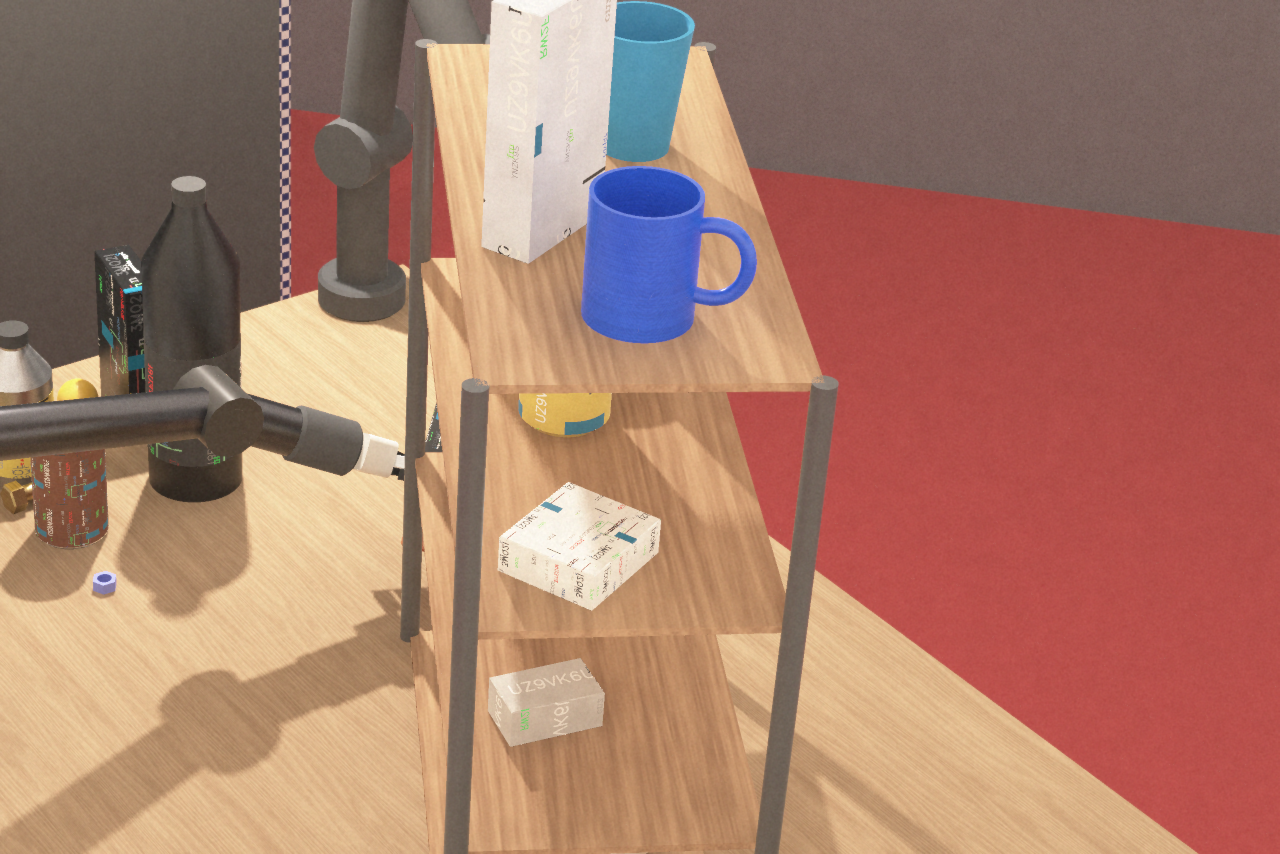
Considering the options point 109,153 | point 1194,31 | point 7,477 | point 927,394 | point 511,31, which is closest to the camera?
point 511,31

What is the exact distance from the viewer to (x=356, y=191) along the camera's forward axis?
270.4cm

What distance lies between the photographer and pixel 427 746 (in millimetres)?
2176

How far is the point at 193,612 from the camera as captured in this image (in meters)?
2.320

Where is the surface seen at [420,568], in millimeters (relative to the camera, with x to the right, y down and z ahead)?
(-189, 122, 2268)

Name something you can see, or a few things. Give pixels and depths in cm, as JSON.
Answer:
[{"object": "cup", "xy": [646, 78], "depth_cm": 182.3}, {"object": "nut", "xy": [104, 582], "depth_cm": 233.1}]

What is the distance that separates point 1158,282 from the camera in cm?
472.2

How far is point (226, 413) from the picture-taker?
7.215 feet

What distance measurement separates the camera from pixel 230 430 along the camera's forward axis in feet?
7.253

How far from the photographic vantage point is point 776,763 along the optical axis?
5.826 feet

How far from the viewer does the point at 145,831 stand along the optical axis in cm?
207.4

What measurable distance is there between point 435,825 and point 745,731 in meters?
0.293

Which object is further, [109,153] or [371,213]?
[109,153]

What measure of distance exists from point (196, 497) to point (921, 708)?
2.316 ft

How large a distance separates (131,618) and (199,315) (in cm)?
27.7

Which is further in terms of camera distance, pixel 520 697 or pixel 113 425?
pixel 113 425

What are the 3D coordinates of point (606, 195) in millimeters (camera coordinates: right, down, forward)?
(-21, -146, 1661)

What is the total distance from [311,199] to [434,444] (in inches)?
98.99
